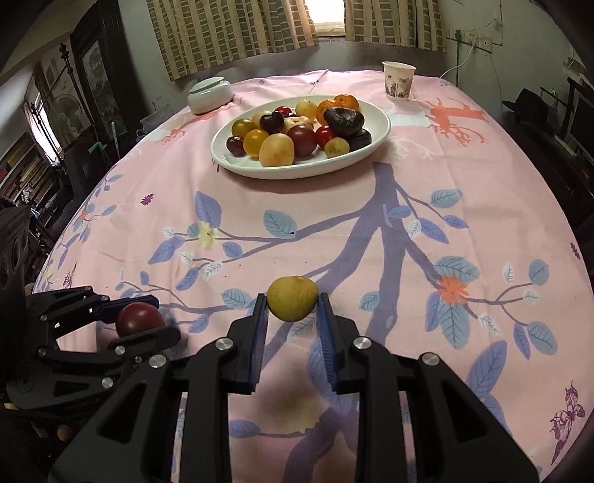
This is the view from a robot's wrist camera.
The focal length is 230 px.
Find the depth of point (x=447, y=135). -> ~10.4 inches
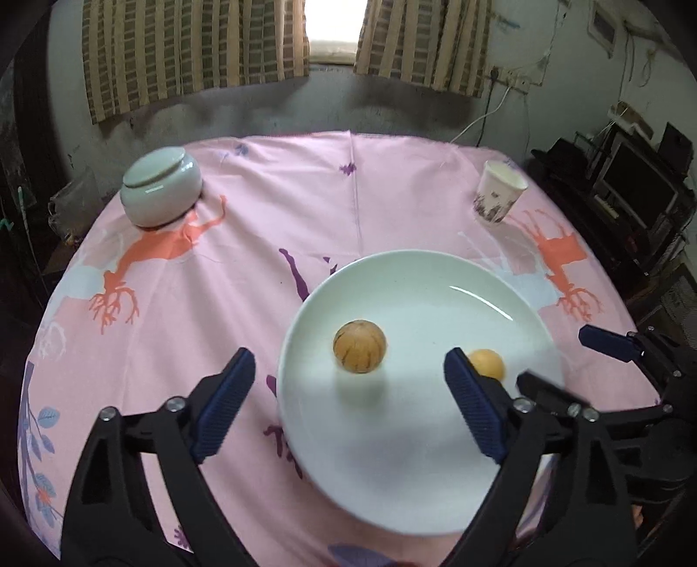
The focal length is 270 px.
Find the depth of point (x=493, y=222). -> ~14.1 inches
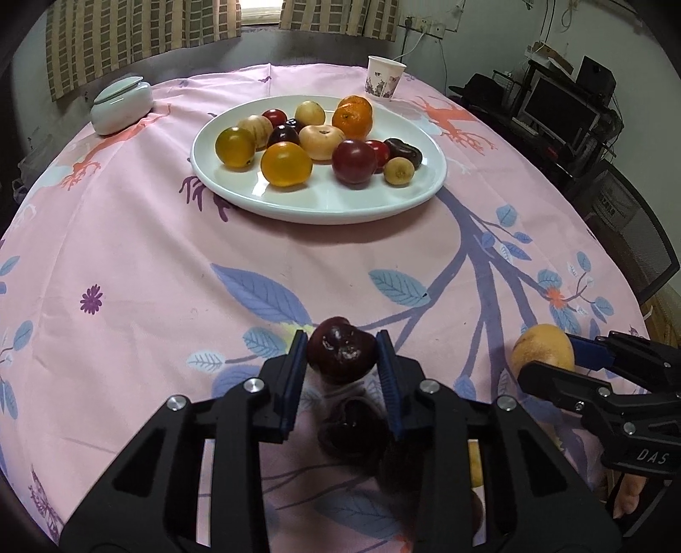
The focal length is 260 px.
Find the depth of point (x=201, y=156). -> ~7.9 inches
